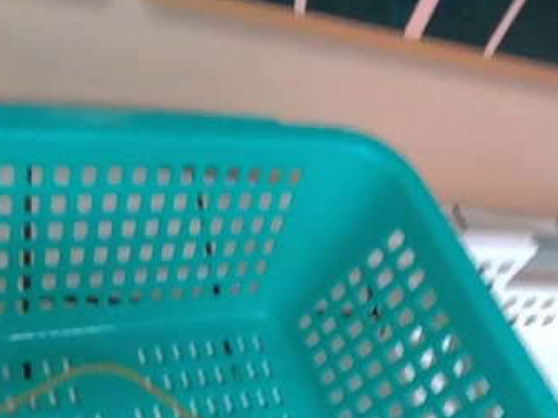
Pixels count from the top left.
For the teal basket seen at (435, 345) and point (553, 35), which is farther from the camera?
point (553, 35)
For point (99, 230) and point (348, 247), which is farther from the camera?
point (348, 247)
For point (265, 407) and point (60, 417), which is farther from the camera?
point (265, 407)
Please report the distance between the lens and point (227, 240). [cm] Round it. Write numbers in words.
thirty-one centimetres
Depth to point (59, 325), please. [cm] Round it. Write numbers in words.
twenty-nine centimetres
